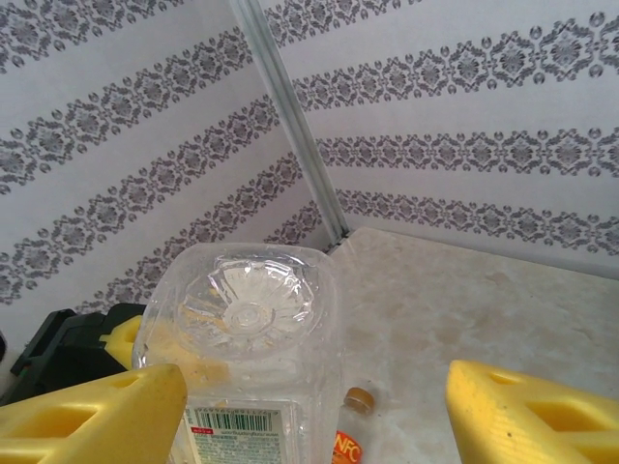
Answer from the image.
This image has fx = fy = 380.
**Which is the far one, point (333,164) or point (452,56)?**
point (333,164)

**Identify whichever of point (31,311) and point (162,248) lies farther from the camera.**
point (162,248)

**If I'm looking through this camera, how far away is point (28,136)? I need it in inches. No need to be exact. Leave out the unit.**
21

